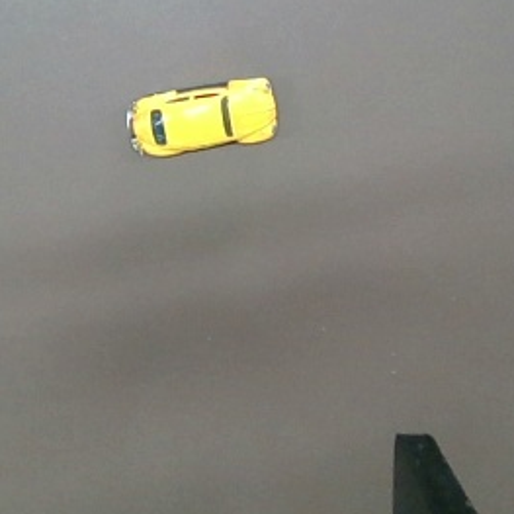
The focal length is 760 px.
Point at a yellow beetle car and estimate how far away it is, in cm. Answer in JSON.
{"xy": [235, 112], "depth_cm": 54.8}
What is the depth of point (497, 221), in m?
0.598
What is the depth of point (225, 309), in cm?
60.0
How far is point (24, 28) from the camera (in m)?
0.557
